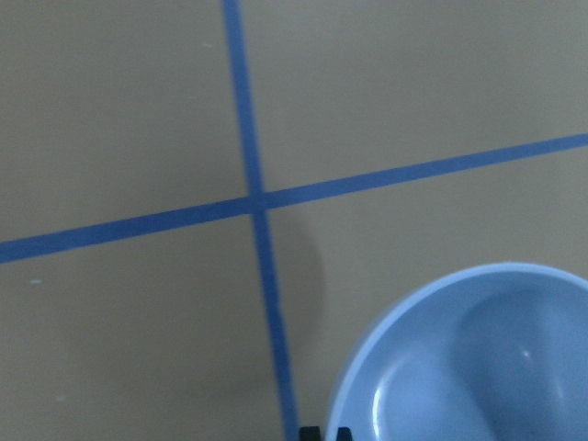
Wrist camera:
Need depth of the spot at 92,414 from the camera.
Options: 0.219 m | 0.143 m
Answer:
0.219 m
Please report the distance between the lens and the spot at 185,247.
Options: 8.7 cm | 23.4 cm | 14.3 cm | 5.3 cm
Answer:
23.4 cm
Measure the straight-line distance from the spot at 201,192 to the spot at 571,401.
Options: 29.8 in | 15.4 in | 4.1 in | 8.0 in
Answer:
8.0 in
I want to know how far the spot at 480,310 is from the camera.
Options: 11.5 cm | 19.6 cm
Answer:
19.6 cm
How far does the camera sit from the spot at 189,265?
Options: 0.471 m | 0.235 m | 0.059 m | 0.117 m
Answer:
0.235 m
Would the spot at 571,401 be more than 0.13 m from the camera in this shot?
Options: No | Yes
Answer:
Yes
